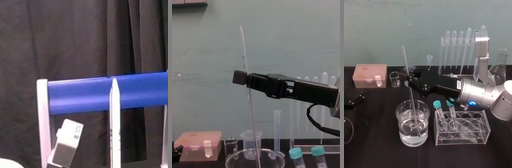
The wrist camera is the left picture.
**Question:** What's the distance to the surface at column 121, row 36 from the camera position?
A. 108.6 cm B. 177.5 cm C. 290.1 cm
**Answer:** A

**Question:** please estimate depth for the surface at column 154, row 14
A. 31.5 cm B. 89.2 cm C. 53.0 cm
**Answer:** B

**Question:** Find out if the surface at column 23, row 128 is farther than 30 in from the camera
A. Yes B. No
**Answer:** A

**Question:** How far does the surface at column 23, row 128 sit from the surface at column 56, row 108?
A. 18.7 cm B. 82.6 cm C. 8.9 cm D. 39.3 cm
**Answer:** B

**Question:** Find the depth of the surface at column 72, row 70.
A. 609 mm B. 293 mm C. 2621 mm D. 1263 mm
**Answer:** D

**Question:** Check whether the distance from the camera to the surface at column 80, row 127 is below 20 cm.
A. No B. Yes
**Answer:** A

